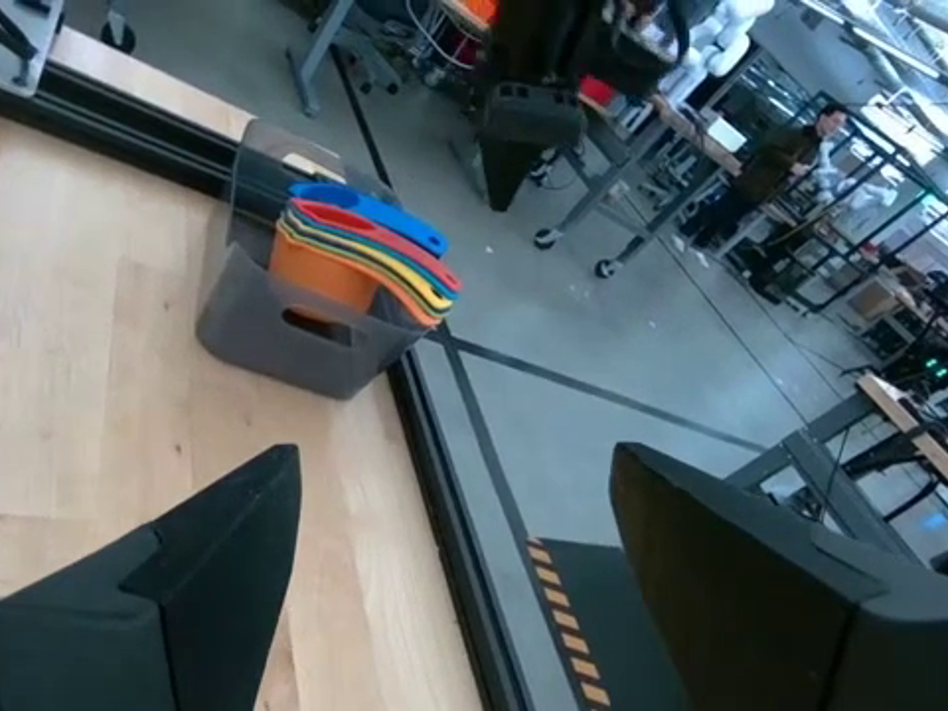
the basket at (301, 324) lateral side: Left.
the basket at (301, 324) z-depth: 0.388 m.
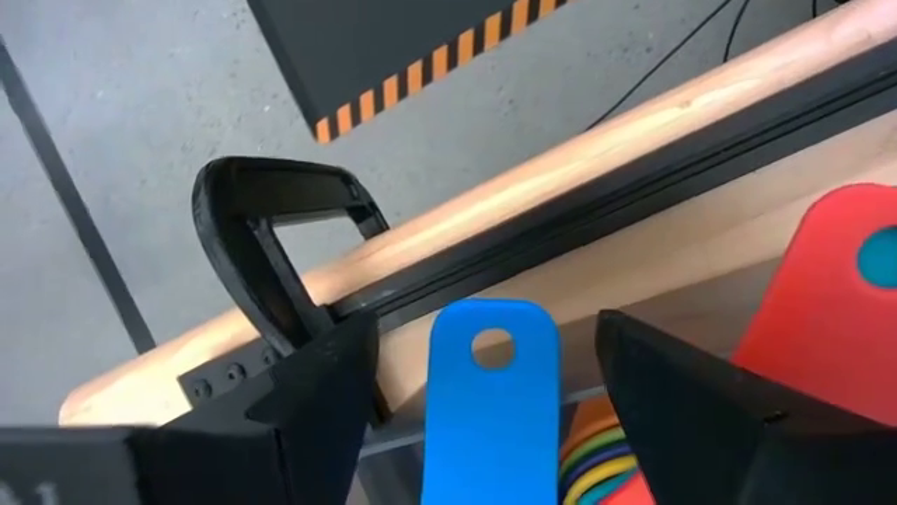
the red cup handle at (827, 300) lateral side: Right.
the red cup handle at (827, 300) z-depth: 0.079 m.
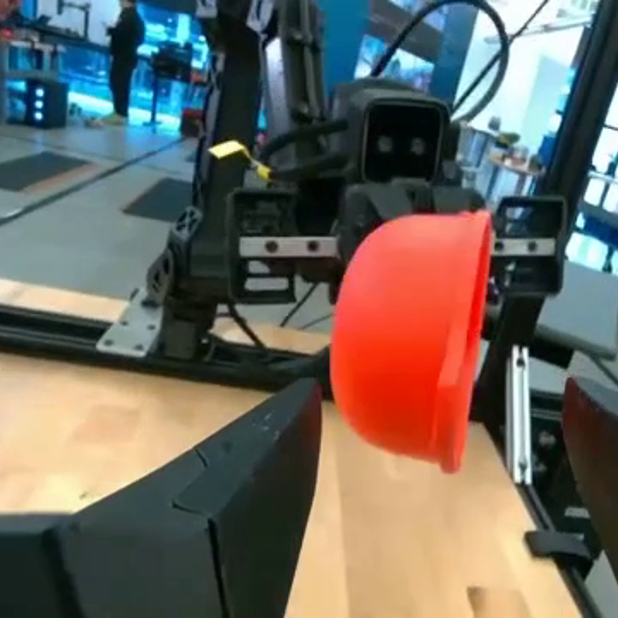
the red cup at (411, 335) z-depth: 0.116 m.
